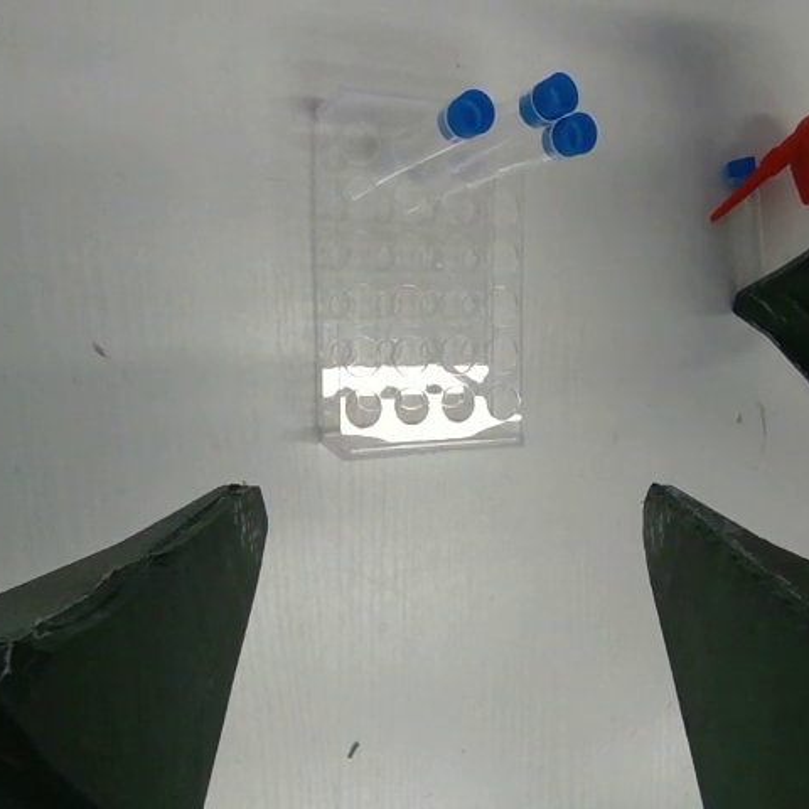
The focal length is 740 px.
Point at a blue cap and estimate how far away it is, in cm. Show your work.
Location: (550, 100)
Edges: (520, 114), (576, 86)
Size in the image = sqrt((576 - 520)^2 + (114 - 86)^2) = 63 px
Actual size ≈ 1.9 cm
Distance from the camera = focal length * actual size / size in the image = 740 * 1.9 / 63 = 22.3 cm
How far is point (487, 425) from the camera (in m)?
0.327
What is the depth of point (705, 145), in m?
0.356
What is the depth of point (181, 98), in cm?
26.4
